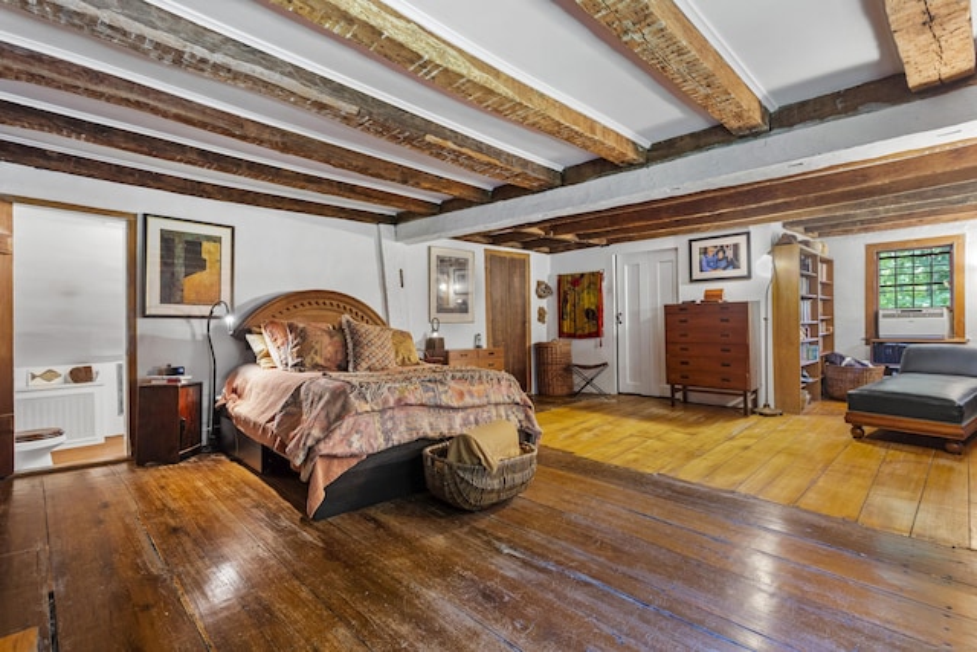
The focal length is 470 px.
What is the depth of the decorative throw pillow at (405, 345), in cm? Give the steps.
Edge pixels: (403, 329), (408, 366)
Real size ≈ 34.7 cm
Size in the image = √((408 - 403)² + (366 - 329)²) = 37 px
Distance from the camera = focal length × real size / size in the image = 470 × 34.7 / 37 = 440.8 cm
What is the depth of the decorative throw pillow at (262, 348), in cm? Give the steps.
Edge pixels: (252, 332), (269, 368)
Real size ≈ 34.5 cm
Size in the image = √((269 - 252)² + (368 - 332)²) = 40 px
Distance from the camera = focal length × real size / size in the image = 470 × 34.5 / 40 = 405.4 cm
